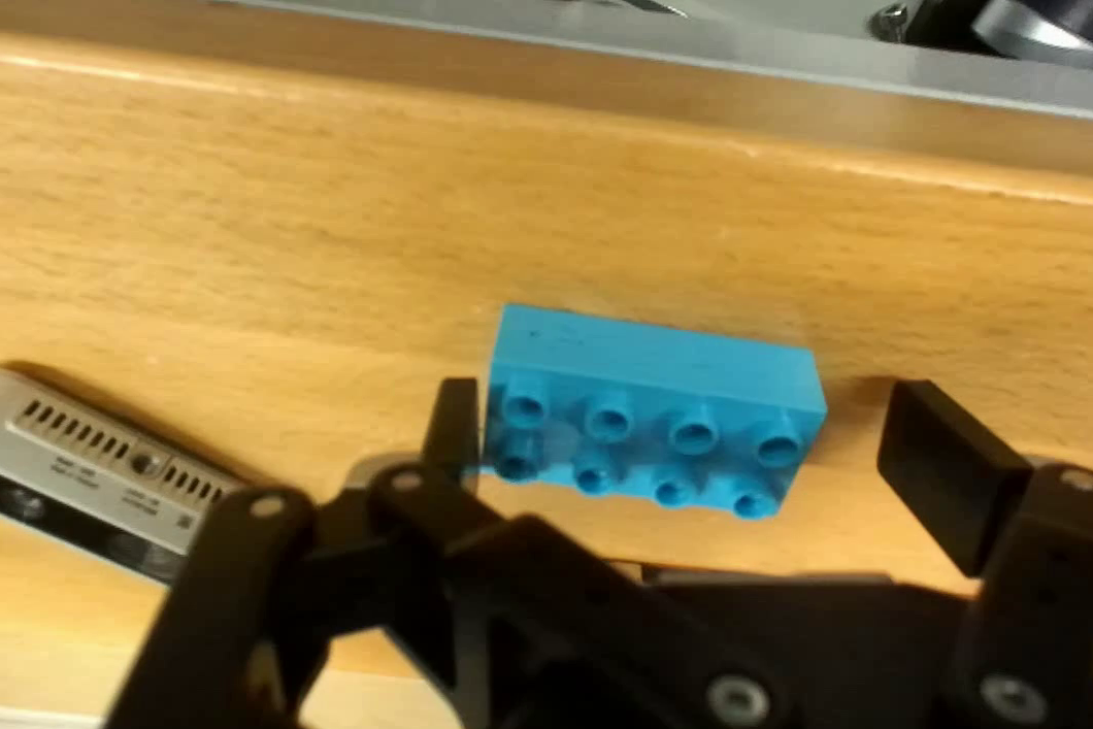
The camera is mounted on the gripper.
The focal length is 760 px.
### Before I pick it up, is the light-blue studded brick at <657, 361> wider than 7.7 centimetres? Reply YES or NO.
NO

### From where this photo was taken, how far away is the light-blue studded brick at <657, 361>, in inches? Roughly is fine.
6 inches

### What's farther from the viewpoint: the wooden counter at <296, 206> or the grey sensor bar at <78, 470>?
The grey sensor bar

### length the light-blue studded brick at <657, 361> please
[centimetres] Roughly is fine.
6 centimetres

